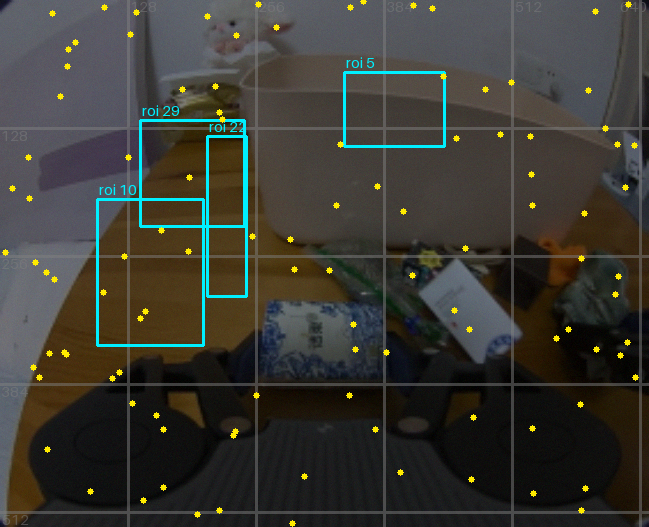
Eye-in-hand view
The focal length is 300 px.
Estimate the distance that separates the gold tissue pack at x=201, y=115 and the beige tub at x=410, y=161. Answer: Best guess: 13.3 in.
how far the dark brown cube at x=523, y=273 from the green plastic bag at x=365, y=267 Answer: Straight line: 4.4 in.
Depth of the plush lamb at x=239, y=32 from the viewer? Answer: It's about 14.4 in away.
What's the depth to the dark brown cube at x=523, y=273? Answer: Roughly 6.8 in from the viewpoint.
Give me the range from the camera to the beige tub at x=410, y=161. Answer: Estimated at 5.9 in.
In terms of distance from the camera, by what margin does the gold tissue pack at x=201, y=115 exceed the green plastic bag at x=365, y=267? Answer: 7.8 in behind.
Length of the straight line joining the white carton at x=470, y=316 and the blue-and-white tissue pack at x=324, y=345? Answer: Approximately 3.1 in.
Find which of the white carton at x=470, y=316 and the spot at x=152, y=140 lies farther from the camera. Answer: The spot at x=152, y=140 sits farther back.
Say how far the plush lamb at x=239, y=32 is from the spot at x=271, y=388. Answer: I get 19.6 in.
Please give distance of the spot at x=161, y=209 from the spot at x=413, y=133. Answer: Just about 9.7 in.
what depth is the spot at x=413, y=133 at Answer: It's about 5.4 in away.
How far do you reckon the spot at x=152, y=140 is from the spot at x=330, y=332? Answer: Estimated: 23.6 in.
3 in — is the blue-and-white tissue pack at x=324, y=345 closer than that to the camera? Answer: No.
